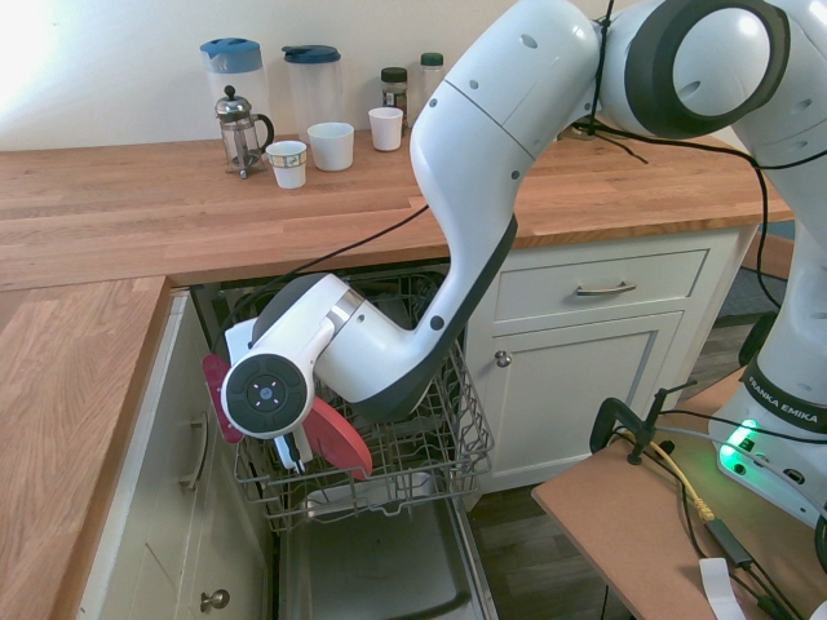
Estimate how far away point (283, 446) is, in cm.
60.5
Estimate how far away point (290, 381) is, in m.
0.446
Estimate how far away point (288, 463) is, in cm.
60.9
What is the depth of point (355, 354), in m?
0.499
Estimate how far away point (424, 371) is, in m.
0.503
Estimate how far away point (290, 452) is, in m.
0.591
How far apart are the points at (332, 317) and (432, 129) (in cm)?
19.8
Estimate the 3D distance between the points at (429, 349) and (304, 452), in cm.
23.0
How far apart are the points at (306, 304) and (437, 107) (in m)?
0.216
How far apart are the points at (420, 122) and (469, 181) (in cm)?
6.6
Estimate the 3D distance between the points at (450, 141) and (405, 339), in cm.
20.6
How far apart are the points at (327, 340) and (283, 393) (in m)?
0.069
